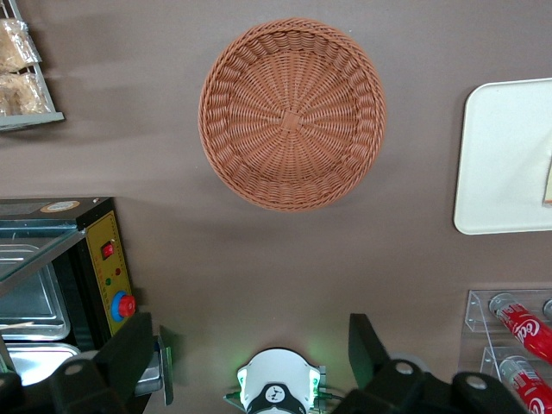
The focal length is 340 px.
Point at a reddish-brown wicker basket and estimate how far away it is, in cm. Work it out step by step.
Pixel: (291, 103)
Edges: (249, 201), (335, 30)
Apparent size = √((335 − 249)² + (201 − 30)²) = 191 px
Physical size ≈ 29.1 cm
Depth = focal length × physical size / apparent size = 340 × 29.1 / 191 = 51.8 cm
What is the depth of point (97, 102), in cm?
58.1
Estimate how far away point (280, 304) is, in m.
0.71
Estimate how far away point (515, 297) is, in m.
0.67
